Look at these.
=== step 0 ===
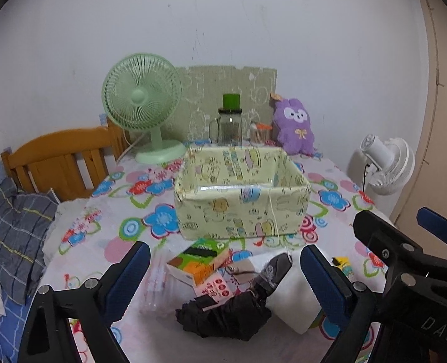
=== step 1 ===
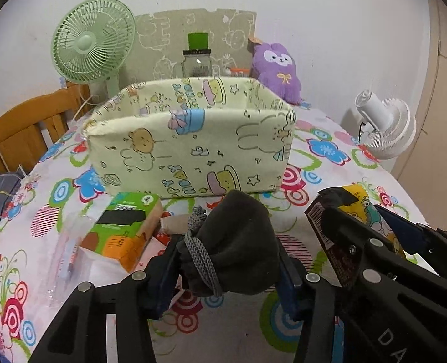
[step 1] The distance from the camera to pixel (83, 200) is 7.7 in.
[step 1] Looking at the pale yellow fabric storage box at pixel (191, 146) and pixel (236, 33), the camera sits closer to the pale yellow fabric storage box at pixel (191, 146).
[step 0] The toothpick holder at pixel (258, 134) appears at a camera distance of 24.9 in.
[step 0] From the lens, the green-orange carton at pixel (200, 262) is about 8.7 in away.
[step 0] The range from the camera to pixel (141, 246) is 3.9 in.
